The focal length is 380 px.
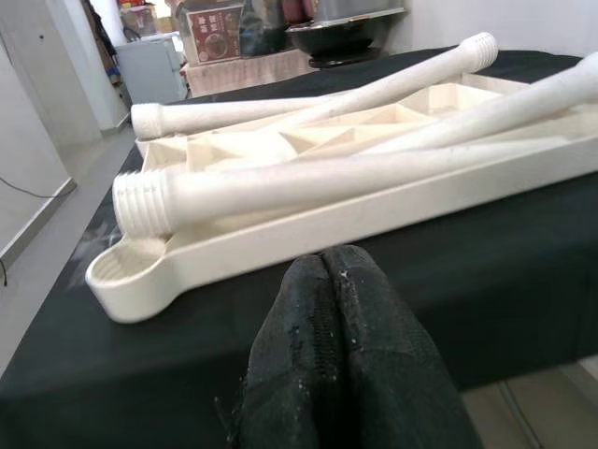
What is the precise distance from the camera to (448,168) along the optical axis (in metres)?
0.305

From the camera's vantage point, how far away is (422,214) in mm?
299

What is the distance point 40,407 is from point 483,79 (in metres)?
0.609

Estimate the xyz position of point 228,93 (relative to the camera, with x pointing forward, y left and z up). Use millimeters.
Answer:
(885, 173, 307)

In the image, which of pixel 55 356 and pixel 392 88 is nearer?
pixel 55 356

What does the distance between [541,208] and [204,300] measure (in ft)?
0.872

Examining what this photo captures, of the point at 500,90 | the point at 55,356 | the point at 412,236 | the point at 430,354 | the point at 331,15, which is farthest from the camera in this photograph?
the point at 331,15

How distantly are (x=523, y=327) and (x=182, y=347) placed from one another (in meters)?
0.228

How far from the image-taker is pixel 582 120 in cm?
35.2

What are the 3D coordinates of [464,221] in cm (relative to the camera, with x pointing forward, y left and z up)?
(29.8, -12.7, 0.3)

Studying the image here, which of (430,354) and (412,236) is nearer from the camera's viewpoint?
(430,354)

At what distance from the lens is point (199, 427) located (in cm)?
23.9

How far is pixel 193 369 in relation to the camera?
0.728 feet

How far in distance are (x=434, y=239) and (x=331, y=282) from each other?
8.87 inches

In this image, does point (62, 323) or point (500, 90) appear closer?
point (62, 323)

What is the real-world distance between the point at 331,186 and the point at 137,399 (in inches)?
7.28

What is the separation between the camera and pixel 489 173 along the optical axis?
303 millimetres

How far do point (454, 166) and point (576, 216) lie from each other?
9.5 centimetres

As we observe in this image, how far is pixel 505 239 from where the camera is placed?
0.899 feet

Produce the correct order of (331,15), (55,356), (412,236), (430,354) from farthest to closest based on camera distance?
(331,15) > (412,236) > (55,356) > (430,354)

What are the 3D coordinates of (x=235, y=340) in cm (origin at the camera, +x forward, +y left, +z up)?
(22.9, 4.0, -7.0)

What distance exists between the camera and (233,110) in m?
0.528

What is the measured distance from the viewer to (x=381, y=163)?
11.67 inches
